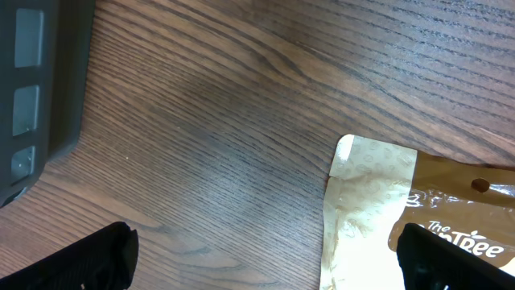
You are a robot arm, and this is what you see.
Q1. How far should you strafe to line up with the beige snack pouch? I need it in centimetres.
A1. right 8.4

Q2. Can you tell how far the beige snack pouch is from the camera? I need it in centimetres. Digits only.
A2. 15.8

